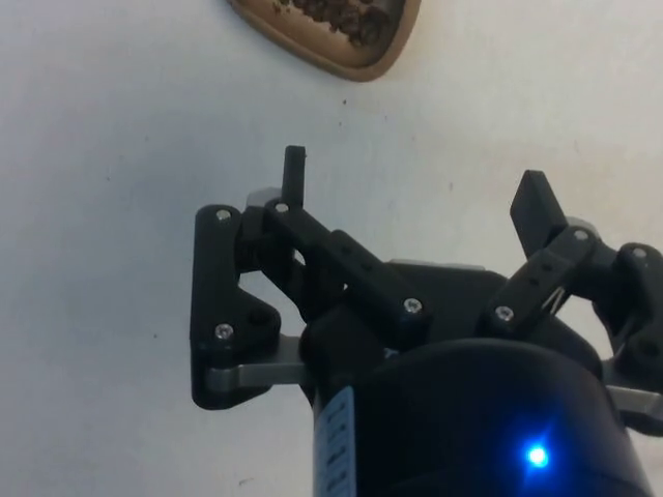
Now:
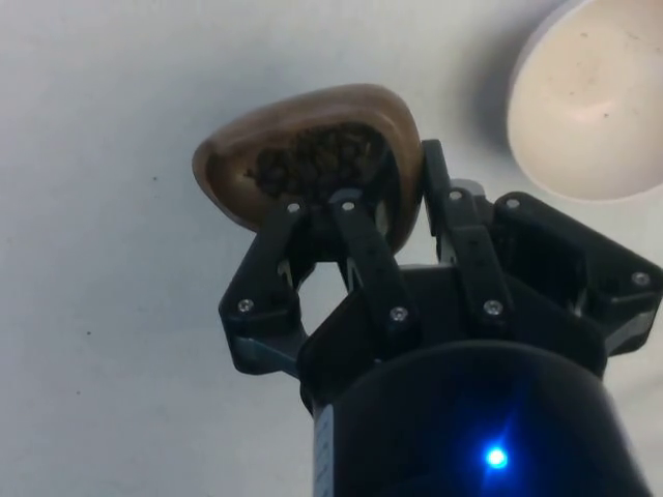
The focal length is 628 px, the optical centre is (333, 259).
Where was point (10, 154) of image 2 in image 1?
[190, 29]
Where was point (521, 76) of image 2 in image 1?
out of view
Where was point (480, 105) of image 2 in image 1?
out of view
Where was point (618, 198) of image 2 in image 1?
out of view
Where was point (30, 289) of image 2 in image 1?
[147, 199]
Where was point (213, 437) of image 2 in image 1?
[284, 409]
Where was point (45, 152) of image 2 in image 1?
[232, 36]
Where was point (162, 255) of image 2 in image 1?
[315, 189]
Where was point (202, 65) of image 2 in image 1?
out of view
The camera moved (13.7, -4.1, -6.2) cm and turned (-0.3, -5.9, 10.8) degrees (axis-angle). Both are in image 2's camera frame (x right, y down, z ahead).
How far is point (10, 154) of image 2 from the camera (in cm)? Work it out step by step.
Match in image 1: (190, 29)
Lens distortion: small
Without the rotation = (190, 29) rotated by (0.3, 5.9, -10.8) degrees = (216, 54)
Parallax in x = 216 - 10 = 206 px
Pixels from centre = 216 - 333 = -117 px
Depth = (focal length * move right - pixels from centre * move ahead) / parallax = (628 * 13.7 - (-117) * (-6.2)) / 206 = (8603.6 - 725.4) / 206 = 7878.2 / 206 = 38.2 cm
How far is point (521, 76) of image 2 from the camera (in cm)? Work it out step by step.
Match in image 1: out of view, so can't triangulate
Depth by eye ≈ 30.8 cm
